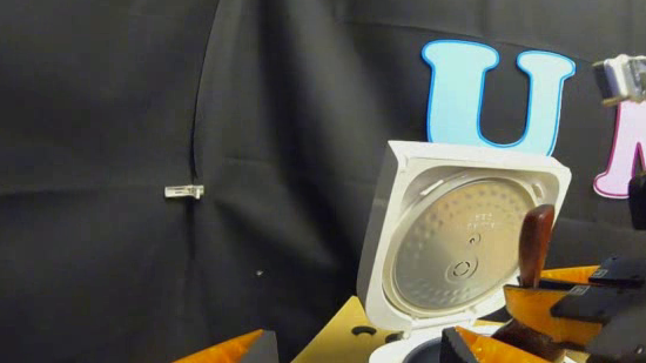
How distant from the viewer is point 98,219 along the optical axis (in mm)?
632

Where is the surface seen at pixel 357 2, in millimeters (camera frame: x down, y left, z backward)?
(-455, -72, -754)

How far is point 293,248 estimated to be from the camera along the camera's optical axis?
87.7 cm

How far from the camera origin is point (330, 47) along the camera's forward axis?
0.784m

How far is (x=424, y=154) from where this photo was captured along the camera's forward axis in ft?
1.049

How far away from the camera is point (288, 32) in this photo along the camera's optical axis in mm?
800

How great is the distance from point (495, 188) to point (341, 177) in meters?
0.476

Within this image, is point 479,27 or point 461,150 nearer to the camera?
point 461,150

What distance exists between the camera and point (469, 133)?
2.370ft

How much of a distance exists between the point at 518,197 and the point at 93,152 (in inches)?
27.00

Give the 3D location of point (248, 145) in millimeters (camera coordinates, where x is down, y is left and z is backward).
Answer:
(-95, 175, -862)

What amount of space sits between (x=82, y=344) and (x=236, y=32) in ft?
2.860

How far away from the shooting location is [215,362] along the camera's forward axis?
0.116 metres

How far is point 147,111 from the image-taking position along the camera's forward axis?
699 millimetres

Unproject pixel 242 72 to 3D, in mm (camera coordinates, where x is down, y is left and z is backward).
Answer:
(-290, 194, -840)

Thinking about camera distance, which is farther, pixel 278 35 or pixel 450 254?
pixel 278 35

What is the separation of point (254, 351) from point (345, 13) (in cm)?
81.6

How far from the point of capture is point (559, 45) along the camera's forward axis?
63.0 cm

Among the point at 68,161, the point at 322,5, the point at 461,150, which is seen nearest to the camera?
the point at 461,150

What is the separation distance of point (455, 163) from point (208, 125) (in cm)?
65.9

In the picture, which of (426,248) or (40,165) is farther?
(40,165)

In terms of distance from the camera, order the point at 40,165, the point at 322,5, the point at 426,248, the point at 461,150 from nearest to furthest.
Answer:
the point at 461,150
the point at 426,248
the point at 40,165
the point at 322,5

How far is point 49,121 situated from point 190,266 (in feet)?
1.723
